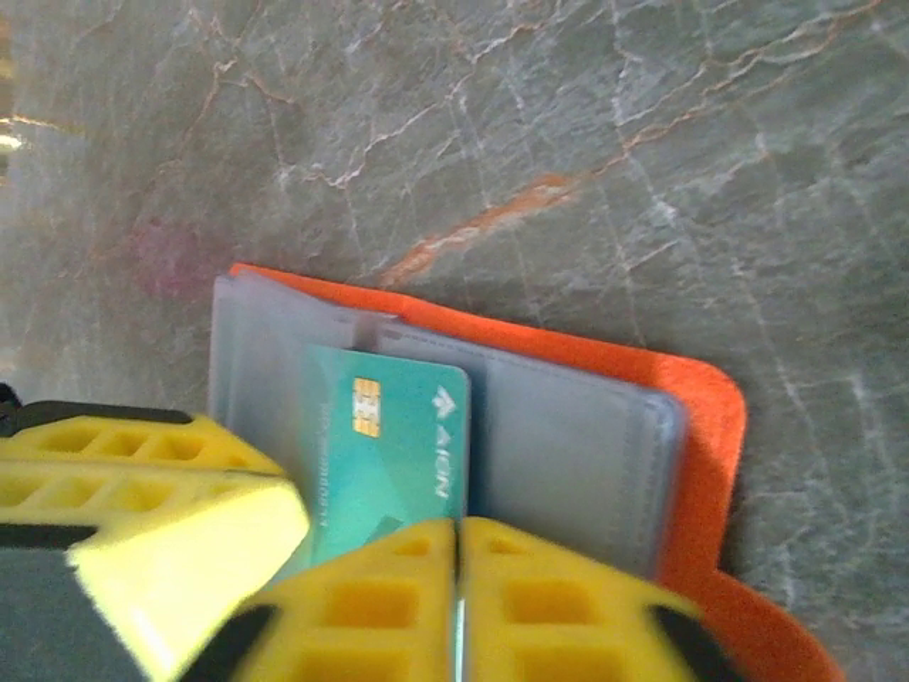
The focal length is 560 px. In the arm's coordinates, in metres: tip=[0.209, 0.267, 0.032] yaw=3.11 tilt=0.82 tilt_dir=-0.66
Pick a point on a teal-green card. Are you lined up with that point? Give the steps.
Teal-green card: at (384, 425)
Spot straight below the gripper: (520, 519)
Gap right in the image ≈ -0.018 m
Gap up in the image ≈ 0.018 m
Image right, in the arm's axes = (cos(yaw), sin(yaw)) = (cos(3.11), sin(3.11)) = (-1.000, 0.032)
Image up, in the arm's axes = (-sin(yaw), cos(yaw)) = (-0.032, -1.000)
Move = gap right · image right + gap up · image up = -0.018 · (-1.000, 0.032) + 0.018 · (-0.032, -1.000) = (0.017, -0.019) m
Target = tip + move = (0.209, 0.267) + (0.017, -0.019) = (0.226, 0.248) m
Distance to move = √(0.017² + (-0.019)²) = 0.025 m
Lined up (within 0.02 m)? 0.025 ≥ 0.02, so no
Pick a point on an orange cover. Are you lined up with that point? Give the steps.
Orange cover: at (769, 642)
Spot straight below the gripper: (520, 519)
Gap right in the image ≈ 0.043 m
Gap up in the image ≈ -0.008 m
Image right, in the arm's axes = (cos(yaw), sin(yaw)) = (cos(3.11), sin(3.11)) = (-1.000, 0.032)
Image up, in the arm's axes = (-sin(yaw), cos(yaw)) = (-0.032, -1.000)
Move = gap right · image right + gap up · image up = 0.043 · (-1.000, 0.032) + (-0.008) · (-0.032, -1.000) = (-0.043, 0.009) m
Target = tip + move = (0.209, 0.267) + (-0.043, 0.009) = (0.166, 0.276) m
Distance to move = √((-0.043)² + 0.009²) = 0.044 m
Lined up (within 0.02 m)? 0.044 ≥ 0.02, so no
